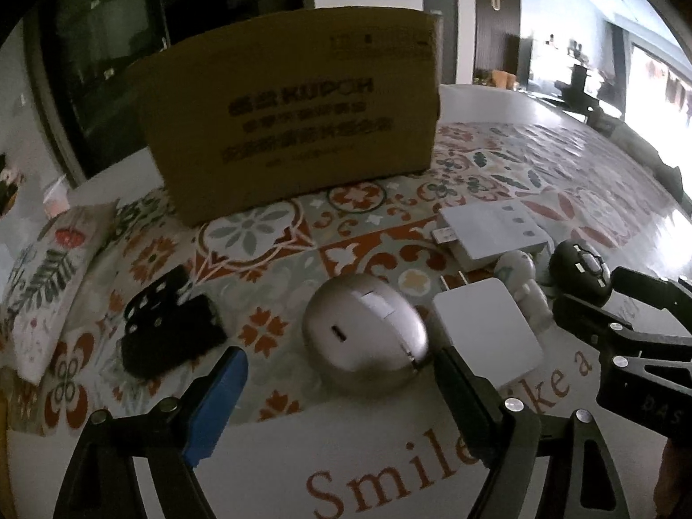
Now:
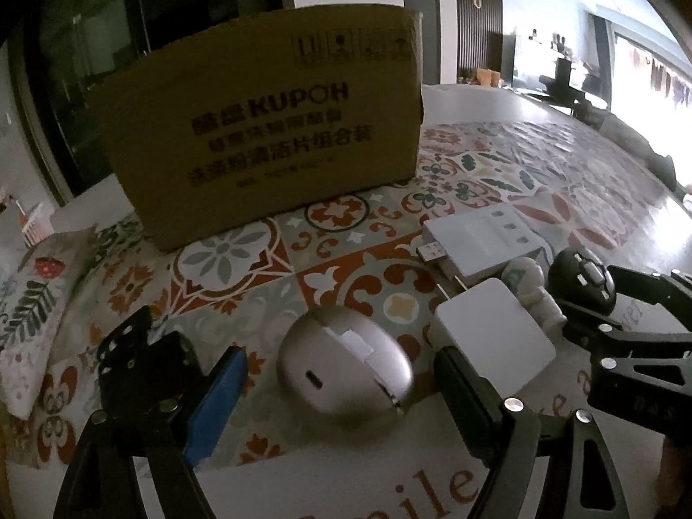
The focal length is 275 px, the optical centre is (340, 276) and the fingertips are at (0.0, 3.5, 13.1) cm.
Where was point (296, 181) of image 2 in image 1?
[319, 166]
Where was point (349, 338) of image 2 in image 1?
[371, 299]
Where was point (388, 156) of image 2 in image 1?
[405, 148]
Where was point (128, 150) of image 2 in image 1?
[163, 126]
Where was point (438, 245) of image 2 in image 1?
[450, 230]
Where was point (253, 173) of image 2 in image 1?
[281, 155]
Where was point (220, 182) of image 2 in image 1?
[250, 161]
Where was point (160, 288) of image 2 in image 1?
[185, 258]
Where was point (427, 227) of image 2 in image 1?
[441, 214]
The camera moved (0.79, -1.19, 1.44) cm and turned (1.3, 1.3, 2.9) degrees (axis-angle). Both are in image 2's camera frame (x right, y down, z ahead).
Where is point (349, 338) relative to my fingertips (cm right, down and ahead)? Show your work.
Match in image 1: (371, 299)
Lens distortion: small
Corrected for the turn = (371, 299) rotated by (-1.3, -1.3, -2.9) degrees = (366, 304)
Parallax in y = 304 − 338 = -34 px
Pixels from centre = 304 − 276 = 28 px
Depth = (focal length × move down − pixels from centre × move ahead) ÷ parallax = (275 × (-1.19) − 28 × 1.44) ÷ (-34) = (-327.25 − 40.32) ÷ (-34) = -367.57 ÷ (-34) = 10.8 cm
Right of the camera = (x − centre x) × depth ÷ focal length = (349 − 340) × 10.8 ÷ 275 = 0.4 cm
Down from the camera = (y − centre y) × depth ÷ focal length = (338 − 276) × 10.8 ÷ 275 = 2.4 cm
Offset = (right, down, depth) − fingertips = (0.4, 2.4, 10.8) − (0.0, 3.5, 13.1) = (0.4, -1.1, -2.3) cm
Would the fingertips close on that exact spot? maybe
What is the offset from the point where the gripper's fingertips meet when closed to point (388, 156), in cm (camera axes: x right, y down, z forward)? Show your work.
Match in image 1: (405, 148)
Lens distortion: too large to triangulate
Depth by eye ≈ 19.8 cm
Right of the camera ≈ 3.7 cm
Down from the camera ≈ -9.4 cm
Offset = (right, down, depth) − fingertips = (3.7, -9.4, 19.8) − (0.0, 3.5, 13.1) = (3.7, -12.9, 6.7) cm
Would the fingertips close on that exact spot? no
